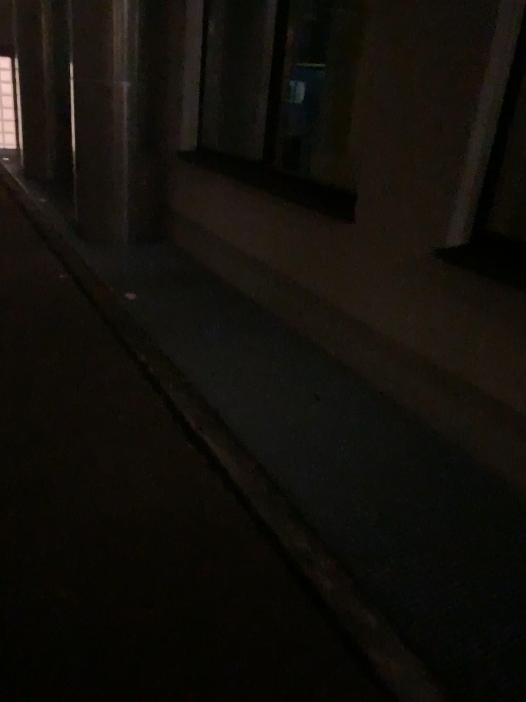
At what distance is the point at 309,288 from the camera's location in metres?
3.64

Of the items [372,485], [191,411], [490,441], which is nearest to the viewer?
[372,485]

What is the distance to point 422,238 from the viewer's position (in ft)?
9.12

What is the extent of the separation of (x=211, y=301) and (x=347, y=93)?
169 cm

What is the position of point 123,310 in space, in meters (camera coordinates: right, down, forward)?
(-0.90, -0.22, 3.82)

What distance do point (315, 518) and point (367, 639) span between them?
514 mm

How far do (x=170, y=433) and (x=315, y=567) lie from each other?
37.5 inches

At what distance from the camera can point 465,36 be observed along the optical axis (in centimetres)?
242

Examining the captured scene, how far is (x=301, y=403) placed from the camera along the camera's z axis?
2904 millimetres

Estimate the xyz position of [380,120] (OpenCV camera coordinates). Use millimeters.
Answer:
(596, -1116, 2943)

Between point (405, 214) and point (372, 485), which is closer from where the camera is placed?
point (372, 485)

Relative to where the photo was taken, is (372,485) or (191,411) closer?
(372,485)

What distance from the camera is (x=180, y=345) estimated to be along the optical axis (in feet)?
11.1

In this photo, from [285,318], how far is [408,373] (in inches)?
46.5

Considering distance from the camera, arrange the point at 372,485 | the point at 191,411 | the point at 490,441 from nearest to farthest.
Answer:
the point at 372,485, the point at 490,441, the point at 191,411

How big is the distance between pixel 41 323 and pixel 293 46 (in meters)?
2.49

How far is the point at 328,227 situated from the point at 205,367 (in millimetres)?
1093

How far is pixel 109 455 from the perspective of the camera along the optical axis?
2402mm

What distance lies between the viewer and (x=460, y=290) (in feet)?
8.52

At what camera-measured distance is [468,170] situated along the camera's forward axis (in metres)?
2.49

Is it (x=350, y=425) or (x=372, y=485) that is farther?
(x=350, y=425)

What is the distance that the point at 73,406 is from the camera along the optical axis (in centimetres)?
274

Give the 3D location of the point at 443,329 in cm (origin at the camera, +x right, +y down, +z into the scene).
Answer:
(84, -7, 270)
